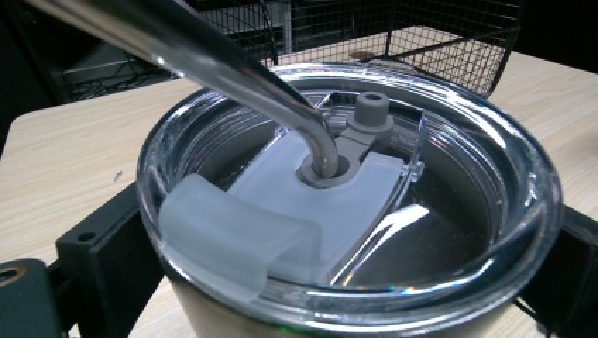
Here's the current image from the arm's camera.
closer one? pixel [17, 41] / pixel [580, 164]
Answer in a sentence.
Pixel [580, 164] is closer to the camera.

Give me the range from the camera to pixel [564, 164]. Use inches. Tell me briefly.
Roughly 12.8 inches from the viewpoint.

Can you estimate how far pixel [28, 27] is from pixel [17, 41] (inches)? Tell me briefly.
Around 5.6 inches.

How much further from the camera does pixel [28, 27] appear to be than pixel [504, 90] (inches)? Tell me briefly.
Roughly 32.3 inches farther from the camera.

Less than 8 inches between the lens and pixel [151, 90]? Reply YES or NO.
NO

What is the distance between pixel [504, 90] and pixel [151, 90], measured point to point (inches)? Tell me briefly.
Around 21.4 inches.

